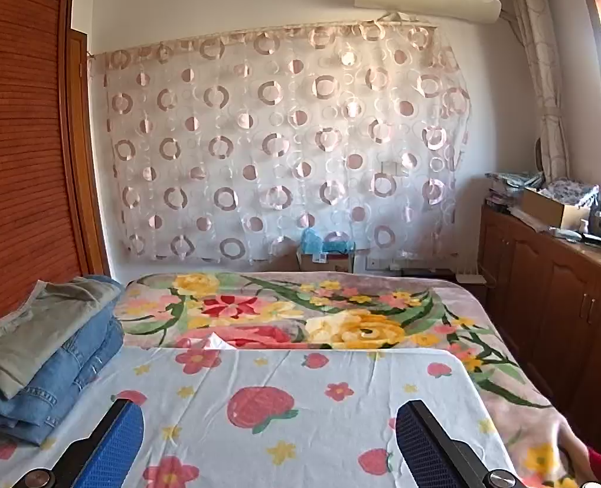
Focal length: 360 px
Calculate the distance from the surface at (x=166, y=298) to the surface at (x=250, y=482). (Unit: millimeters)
approx 1127 millimeters
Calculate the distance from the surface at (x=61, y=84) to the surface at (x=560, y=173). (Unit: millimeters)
approx 2339 millimeters
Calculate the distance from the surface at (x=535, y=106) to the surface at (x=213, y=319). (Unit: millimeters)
approx 2164 millimeters
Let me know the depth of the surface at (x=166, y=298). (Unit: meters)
I'd say 1.32 meters.
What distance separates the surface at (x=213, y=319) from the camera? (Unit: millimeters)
Estimated at 1148 millimeters.
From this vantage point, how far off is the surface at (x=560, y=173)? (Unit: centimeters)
About 159 centimeters.
